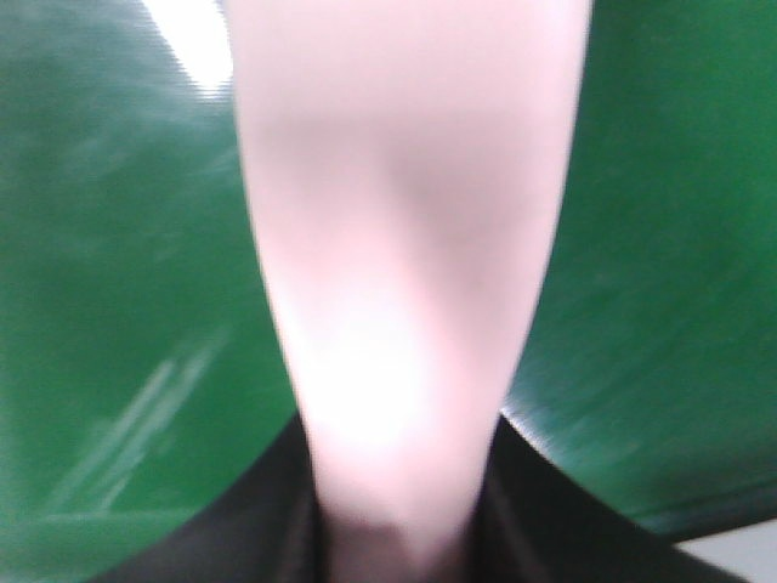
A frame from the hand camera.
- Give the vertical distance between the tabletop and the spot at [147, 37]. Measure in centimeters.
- 0.0 centimeters
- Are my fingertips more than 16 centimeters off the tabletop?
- no
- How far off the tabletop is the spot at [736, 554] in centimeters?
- 1.8 centimeters
